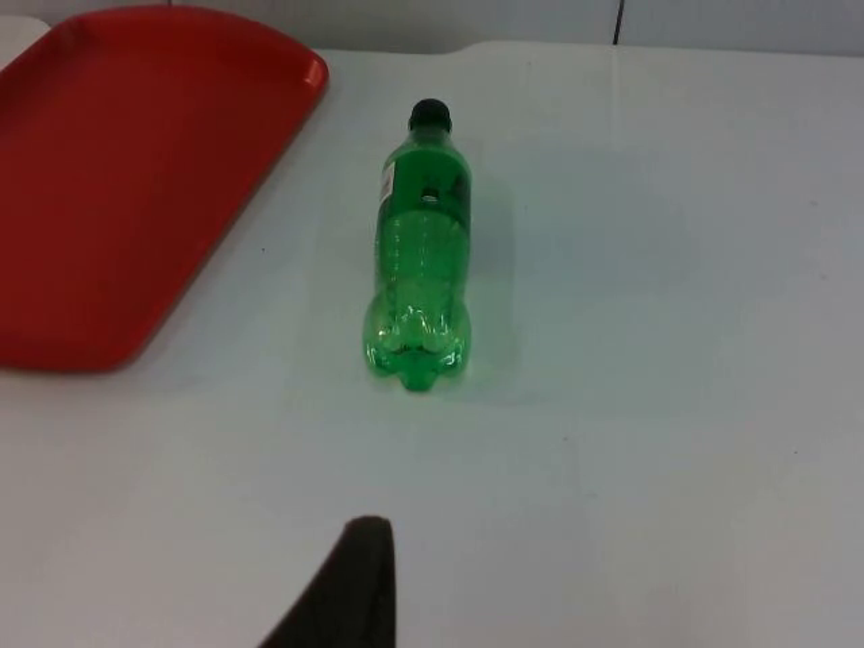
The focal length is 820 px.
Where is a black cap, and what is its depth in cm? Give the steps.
Position in the image: (429, 114)
Edge pixels: (412, 113), (449, 115)
Apparent size = sqrt((449 - 412)**2 + (115 - 113)**2) = 37 px
Actual size ~ 2.6 cm
Distance = focal length * actual size / apparent size = 820 * 2.6 / 37 = 57.6 cm
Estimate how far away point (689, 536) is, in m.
0.422
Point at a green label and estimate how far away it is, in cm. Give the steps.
Position in the image: (429, 181)
Edge pixels: (384, 180), (468, 192)
Apparent size = sqrt((468 - 384)**2 + (192 - 180)**2) = 85 px
Actual size ~ 5.4 cm
Distance = focal length * actual size / apparent size = 820 * 5.4 / 85 = 52.1 cm
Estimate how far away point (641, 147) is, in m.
0.631
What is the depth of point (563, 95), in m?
0.676
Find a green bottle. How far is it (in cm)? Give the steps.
Position in the image: (419, 324)
Edge pixels: (375, 244), (468, 245)
Apparent size = sqrt((468 - 375)**2 + (245 - 244)**2) = 93 px
Actual size ~ 5.6 cm
Distance = focal length * actual size / apparent size = 820 * 5.6 / 93 = 49.4 cm
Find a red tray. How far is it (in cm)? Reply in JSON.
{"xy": [149, 118], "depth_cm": 65.5}
